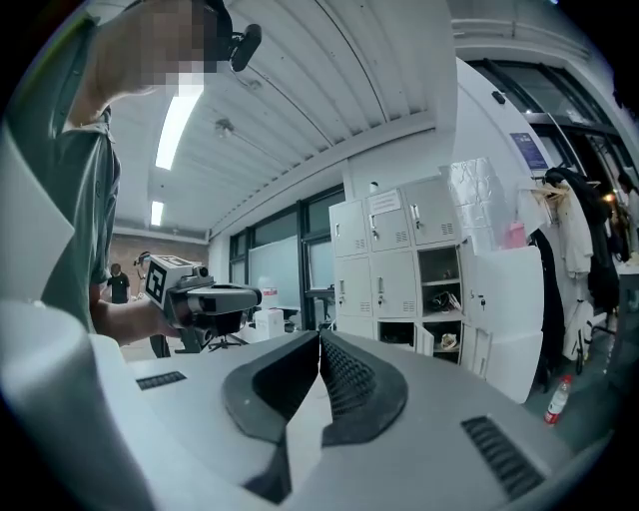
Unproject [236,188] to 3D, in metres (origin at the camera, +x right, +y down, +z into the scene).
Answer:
(-1.480, -1.233, 2.363)

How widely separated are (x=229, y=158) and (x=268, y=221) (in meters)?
1.51

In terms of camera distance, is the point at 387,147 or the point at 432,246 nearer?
the point at 432,246

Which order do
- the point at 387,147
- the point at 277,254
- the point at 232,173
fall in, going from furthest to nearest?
the point at 277,254, the point at 232,173, the point at 387,147

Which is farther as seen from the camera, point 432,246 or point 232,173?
point 232,173

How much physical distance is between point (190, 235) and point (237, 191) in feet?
8.46

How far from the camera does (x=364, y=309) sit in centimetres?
100.2

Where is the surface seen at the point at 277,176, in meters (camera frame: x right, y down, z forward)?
(-0.679, -1.308, 2.222)

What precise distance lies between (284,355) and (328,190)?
7.868 ft

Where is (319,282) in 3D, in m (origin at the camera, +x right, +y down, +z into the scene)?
(0.012, 0.374, 2.165)

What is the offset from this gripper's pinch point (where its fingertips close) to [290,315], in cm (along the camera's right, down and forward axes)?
(-48.3, 93.7, 232.2)

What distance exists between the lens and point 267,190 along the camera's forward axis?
244.8 centimetres

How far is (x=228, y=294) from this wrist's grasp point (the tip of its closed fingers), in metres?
0.14

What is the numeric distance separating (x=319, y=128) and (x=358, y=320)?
200.1 cm

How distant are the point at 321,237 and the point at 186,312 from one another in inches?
80.46

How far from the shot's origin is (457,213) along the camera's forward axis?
708 millimetres

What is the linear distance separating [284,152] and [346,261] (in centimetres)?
171.1

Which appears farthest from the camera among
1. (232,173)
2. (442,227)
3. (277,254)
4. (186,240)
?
(186,240)

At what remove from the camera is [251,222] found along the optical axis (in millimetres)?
3209

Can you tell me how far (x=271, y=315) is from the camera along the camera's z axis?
6.056 ft

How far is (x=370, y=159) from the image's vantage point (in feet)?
5.04

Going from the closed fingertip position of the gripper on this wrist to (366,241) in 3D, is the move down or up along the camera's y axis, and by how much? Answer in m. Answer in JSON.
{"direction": "up", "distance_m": 0.168}

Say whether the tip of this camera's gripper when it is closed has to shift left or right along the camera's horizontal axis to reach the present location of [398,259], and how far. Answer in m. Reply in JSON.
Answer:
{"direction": "right", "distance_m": 0.518}

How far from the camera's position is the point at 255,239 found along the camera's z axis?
3362 mm

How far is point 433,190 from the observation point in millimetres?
794

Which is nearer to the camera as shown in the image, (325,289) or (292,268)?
(325,289)

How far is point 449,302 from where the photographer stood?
789mm
